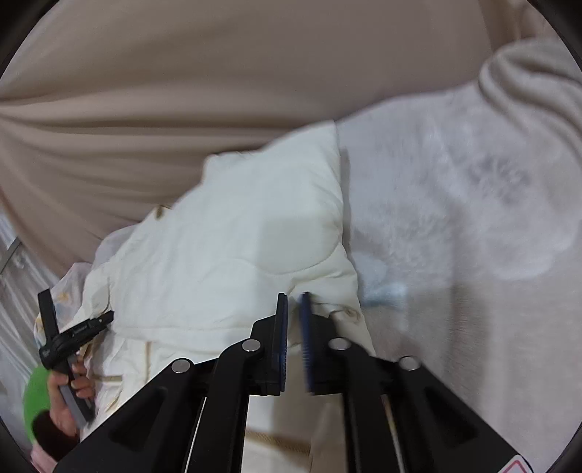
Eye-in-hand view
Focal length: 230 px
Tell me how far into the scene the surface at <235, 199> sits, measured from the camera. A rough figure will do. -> 22 cm.
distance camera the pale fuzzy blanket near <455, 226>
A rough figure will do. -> 12 cm.
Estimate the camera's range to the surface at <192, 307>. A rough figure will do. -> 18 cm.
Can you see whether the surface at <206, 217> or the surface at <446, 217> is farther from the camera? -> The surface at <206, 217>.
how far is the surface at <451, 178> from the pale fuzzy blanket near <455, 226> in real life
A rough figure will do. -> 4 cm.
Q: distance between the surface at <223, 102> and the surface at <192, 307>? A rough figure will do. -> 25 cm.
